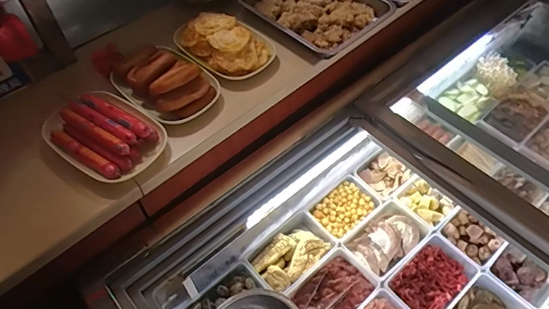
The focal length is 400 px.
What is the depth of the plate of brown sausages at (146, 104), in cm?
74.2
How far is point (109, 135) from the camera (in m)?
0.664
